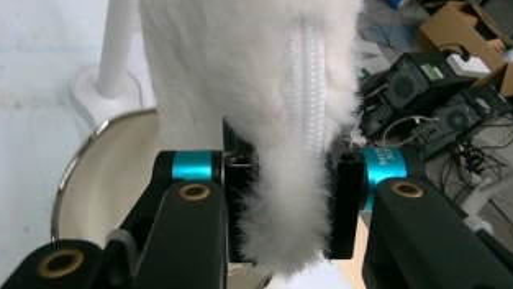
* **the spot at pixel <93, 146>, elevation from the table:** 3 inches
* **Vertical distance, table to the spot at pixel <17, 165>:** 0 inches
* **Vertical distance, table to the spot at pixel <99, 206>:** 2 inches
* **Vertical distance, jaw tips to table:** 7 inches
